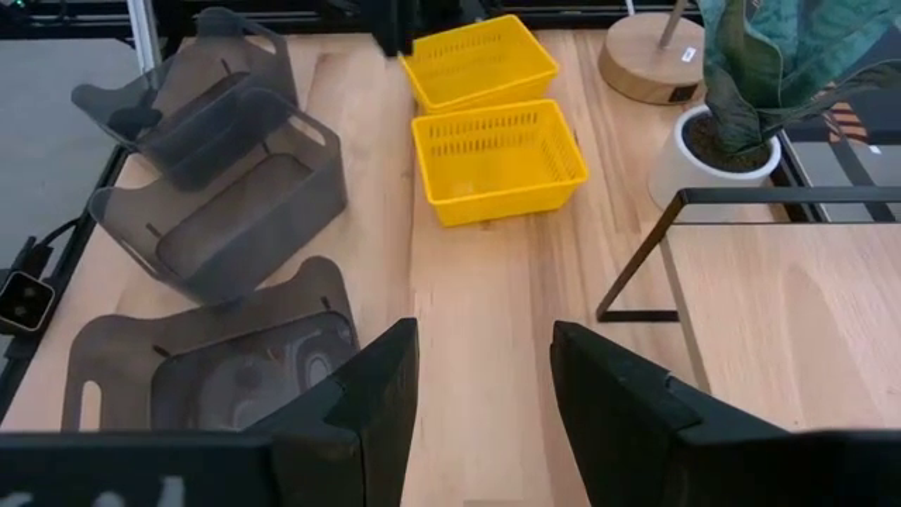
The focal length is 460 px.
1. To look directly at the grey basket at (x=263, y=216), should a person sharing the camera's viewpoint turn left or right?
Left
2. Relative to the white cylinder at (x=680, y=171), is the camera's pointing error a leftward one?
Yes
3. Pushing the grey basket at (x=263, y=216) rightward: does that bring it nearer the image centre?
Yes
